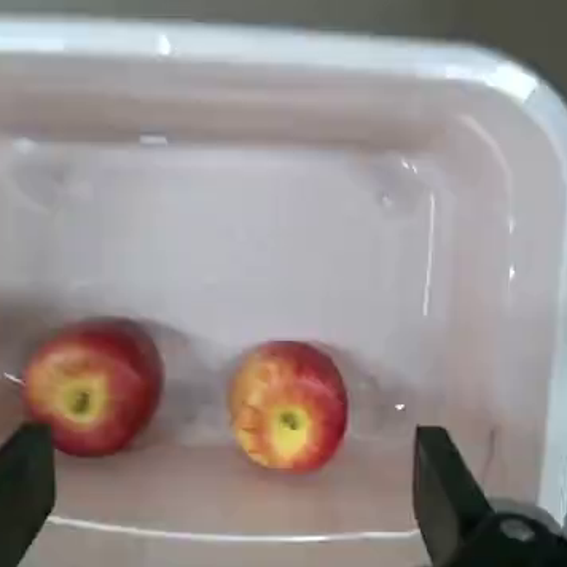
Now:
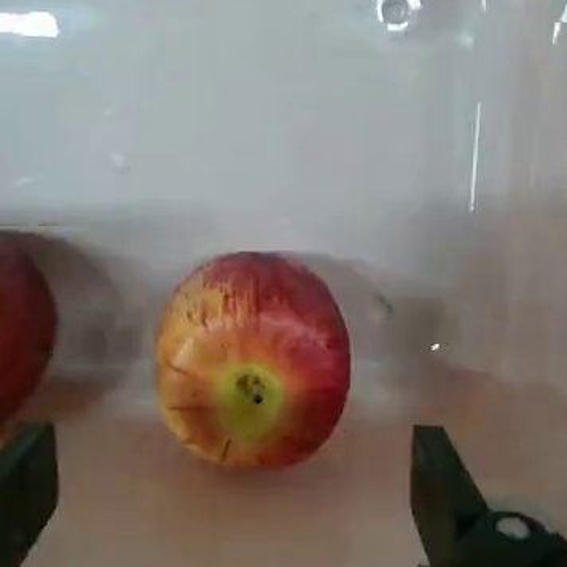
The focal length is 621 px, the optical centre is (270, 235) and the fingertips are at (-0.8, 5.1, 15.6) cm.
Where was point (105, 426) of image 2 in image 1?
[193, 443]
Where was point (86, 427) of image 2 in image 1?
[181, 443]
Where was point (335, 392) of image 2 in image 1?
[339, 427]
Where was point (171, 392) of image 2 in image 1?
[244, 420]
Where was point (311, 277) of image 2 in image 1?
[327, 358]
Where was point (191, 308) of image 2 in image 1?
[258, 371]
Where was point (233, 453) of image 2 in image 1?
[278, 460]
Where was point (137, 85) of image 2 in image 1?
[223, 235]
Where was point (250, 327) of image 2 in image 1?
[292, 384]
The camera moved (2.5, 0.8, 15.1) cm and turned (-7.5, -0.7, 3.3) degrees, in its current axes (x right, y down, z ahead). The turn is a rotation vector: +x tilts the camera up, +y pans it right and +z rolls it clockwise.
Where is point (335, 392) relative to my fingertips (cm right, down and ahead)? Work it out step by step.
In image 1: (339, 427)
Lens distortion: small
Without the rotation = (339, 427) rotated by (7.5, 0.7, -3.3) degrees = (353, 337)
Shift in y = 337 − 392 = -55 px
Pixels from centre = 337 − 235 = 102 px
Depth = (focal length × move down − pixels from centre × move ahead) / shift = (621 × 0.8 − 102 × 15.1) / (-55) = (496.8 − 1540.2) / (-55) = -1043.4 / (-55) = 19.0 cm
Right of the camera = (x − centre x) × depth / focal length = (335 − 270) × 19.0 / 621 = 2.0 cm
Down from the camera = (y − centre y) × depth / focal length = (392 − 235) × 19.0 / 621 = 4.8 cm
From the fingertips = (right, down, depth) − fingertips = (2.0, 4.8, 19.0) − (-0.8, 5.1, 15.6) = (2.8, -0.3, 3.4) cm
Is that point where the fingertips would close? no
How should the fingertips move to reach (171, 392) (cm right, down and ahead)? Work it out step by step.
In image 1: (244, 420)
Lens distortion: small
Without the rotation = (244, 420) rotated by (7.5, 0.7, -3.3) degrees = (260, 335)
Shift in x = 260 − 171 = 89 px
Pixels from centre = 260 − 270 = -10 px
Depth = (focal length × move right − pixels from centre × move ahead) / shift = (621 × 2.5 − (-10) × 15.1) / 89 = (1552.5 − (-151)) / 89 = 1703.5 / 89 = 19.1 cm
Right of the camera = (x − centre x) × depth / focal length = (171 − 270) × 19.1 / 621 = -3.0 cm
Down from the camera = (y − centre y) × depth / focal length = (392 − 235) × 19.1 / 621 = 4.8 cm
From the fingertips = (right, down, depth) − fingertips = (-3.0, 4.8, 19.1) − (-0.8, 5.1, 15.6) = (-2.2, -0.3, 3.5) cm
Is that point where the fingertips would close? no
